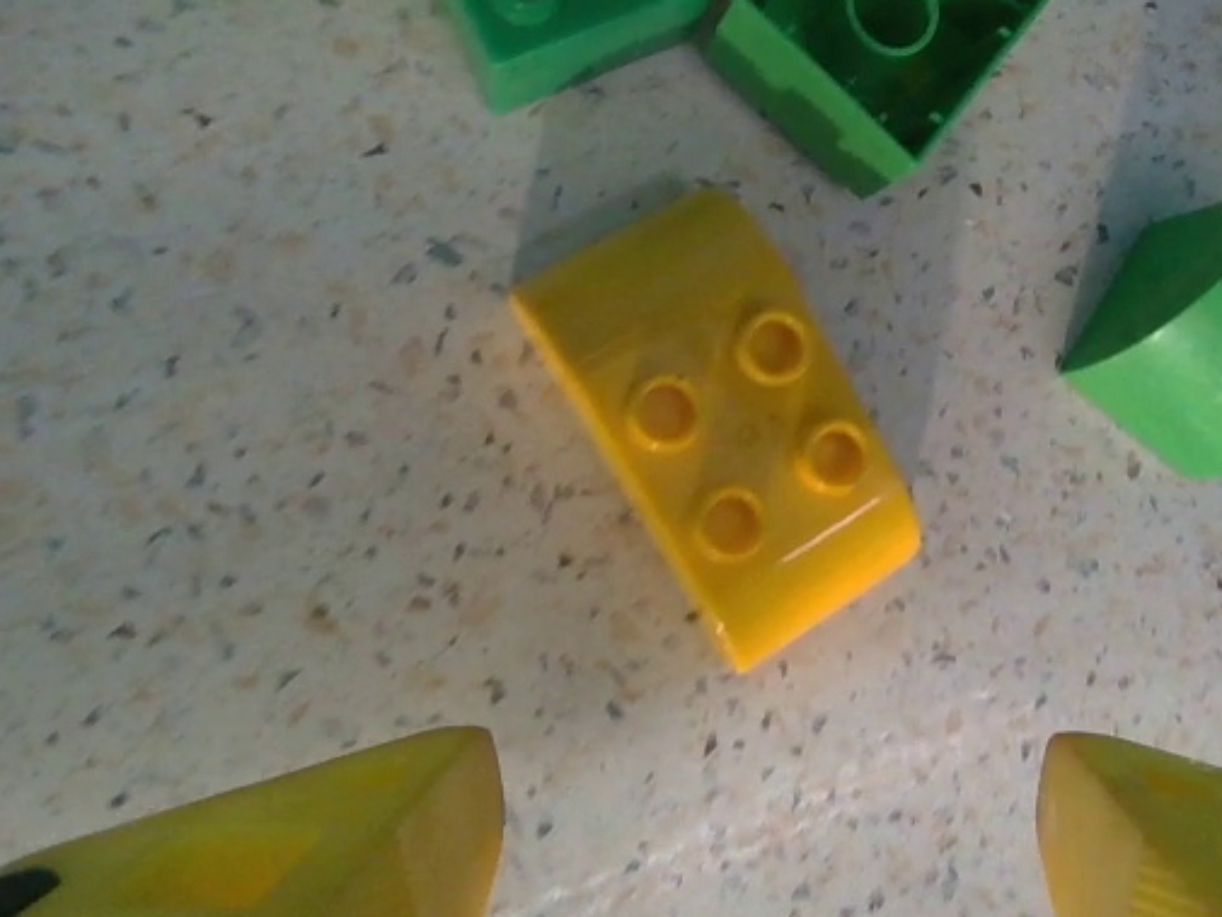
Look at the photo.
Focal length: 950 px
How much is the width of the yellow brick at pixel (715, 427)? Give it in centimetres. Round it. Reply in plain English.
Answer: The physical width of the yellow brick at pixel (715, 427) comes out to 3 centimetres.
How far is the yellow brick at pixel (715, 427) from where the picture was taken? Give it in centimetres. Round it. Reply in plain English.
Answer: The distance from the camera to the yellow brick at pixel (715, 427) is 12 centimetres.
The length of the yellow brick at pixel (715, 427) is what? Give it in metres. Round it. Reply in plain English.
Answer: Judging from the image, the yellow brick at pixel (715, 427) is about 0.06 metres long.
